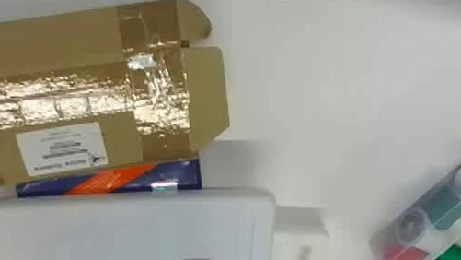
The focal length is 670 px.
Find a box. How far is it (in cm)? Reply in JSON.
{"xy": [71, 94], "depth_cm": 61.6}
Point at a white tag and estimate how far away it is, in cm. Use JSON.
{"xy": [63, 149], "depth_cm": 65.2}
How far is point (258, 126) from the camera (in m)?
0.742
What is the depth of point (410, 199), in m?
0.848
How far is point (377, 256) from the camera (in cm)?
87.7
